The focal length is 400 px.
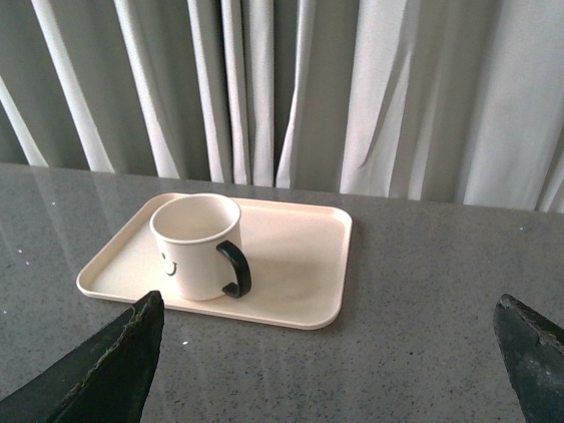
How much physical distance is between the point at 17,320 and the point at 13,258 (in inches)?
4.94

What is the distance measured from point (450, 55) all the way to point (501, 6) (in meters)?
0.07

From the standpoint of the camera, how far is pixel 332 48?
535 mm

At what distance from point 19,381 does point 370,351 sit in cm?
32.3

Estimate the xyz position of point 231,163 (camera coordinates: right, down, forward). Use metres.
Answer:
(-0.083, -0.079, 0.672)

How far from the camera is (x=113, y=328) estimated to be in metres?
0.08

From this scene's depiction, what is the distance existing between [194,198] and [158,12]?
29.7 centimetres

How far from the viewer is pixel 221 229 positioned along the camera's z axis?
476 millimetres

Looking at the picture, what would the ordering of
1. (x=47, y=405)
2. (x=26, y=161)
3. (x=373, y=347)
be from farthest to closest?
(x=26, y=161), (x=373, y=347), (x=47, y=405)

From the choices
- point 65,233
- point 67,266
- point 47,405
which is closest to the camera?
point 47,405

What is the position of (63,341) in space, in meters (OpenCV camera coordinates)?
(-0.218, 0.130, 0.403)

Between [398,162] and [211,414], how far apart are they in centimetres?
40.9

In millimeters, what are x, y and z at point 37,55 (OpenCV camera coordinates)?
(-399, -255, 664)

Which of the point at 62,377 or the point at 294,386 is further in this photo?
the point at 294,386

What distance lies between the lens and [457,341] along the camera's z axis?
1.259 ft

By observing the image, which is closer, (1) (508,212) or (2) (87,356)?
(2) (87,356)

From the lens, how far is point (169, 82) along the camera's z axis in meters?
0.62

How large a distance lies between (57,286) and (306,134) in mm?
387

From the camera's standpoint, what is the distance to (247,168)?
2.164 feet

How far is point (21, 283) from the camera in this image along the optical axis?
481 mm

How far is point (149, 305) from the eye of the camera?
0.09 meters

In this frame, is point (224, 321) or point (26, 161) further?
point (26, 161)

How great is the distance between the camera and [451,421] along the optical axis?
31.6 centimetres
